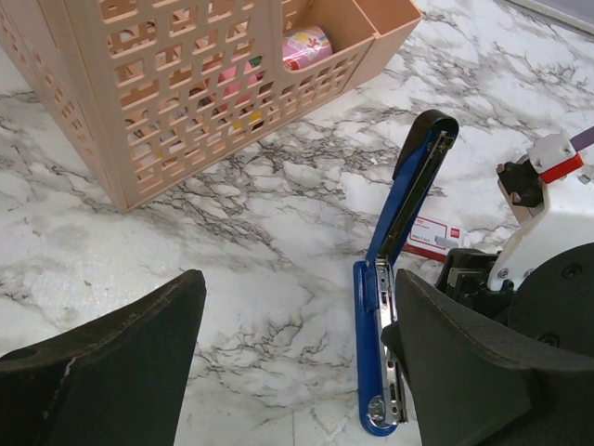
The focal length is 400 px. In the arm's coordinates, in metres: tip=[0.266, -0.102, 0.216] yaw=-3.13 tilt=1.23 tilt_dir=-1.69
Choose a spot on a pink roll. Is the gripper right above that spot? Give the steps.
Pink roll: pixel (307, 48)
Going straight down, the gripper lands at: (226, 327)
Gap right in the image ≈ 0.050 m
Gap up in the image ≈ 0.249 m
Image right, in the arm's axes = (cos(yaw), sin(yaw)) = (cos(-3.13), sin(-3.13)) = (-1.000, -0.012)
Image up, in the arm's axes = (-sin(yaw), cos(yaw)) = (0.012, -1.000)
Move = gap right * image right + gap up * image up = 0.050 * (-1.000, -0.012) + 0.249 * (0.012, -1.000) = (-0.047, -0.250) m
Goal = tip + move = (0.266, -0.102) + (-0.047, -0.250) = (0.219, -0.352) m
Distance to move = sqrt((-0.047)^2 + (-0.250)^2) = 0.254 m
Lined up (within 0.02 m)? 0.254 >= 0.02, so no
